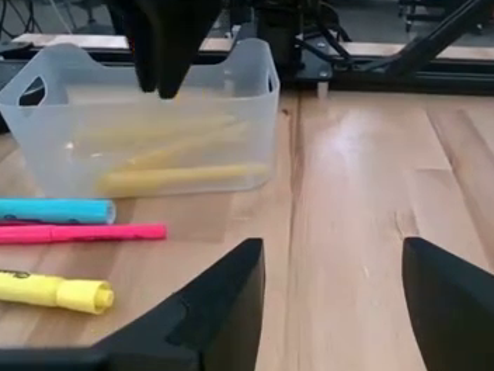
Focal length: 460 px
Along where the gripper points, the separation between its tips and the yellow marker seen at (4, 285) is 12.3 cm.
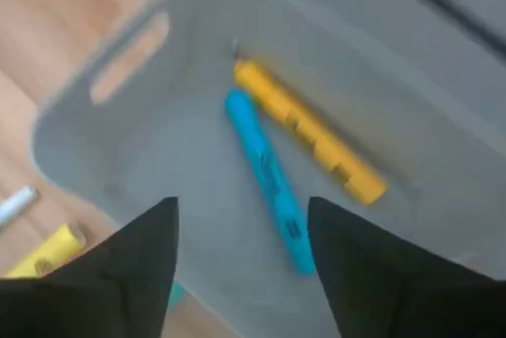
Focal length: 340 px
Along where the gripper points, the separation between its tips and the blue marker seen at (270, 179) is 9.5 cm.
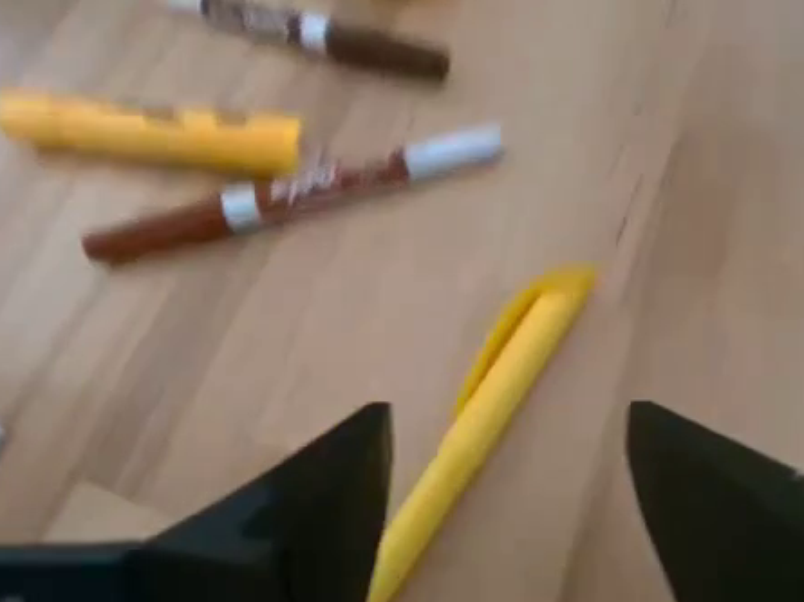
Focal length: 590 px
Along where the gripper points, the separation between its tips and the yellow marker seen at (485, 407) is 3.7 cm.
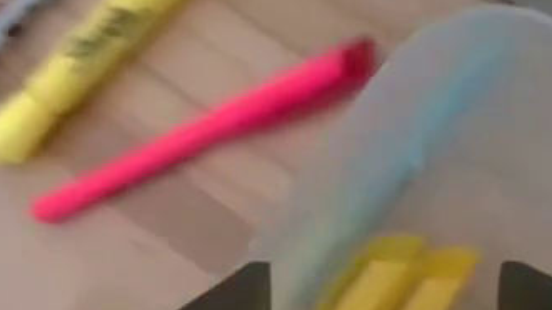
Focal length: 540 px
Along where the gripper points, the separation between its tips and the pink marker is 9.4 cm.
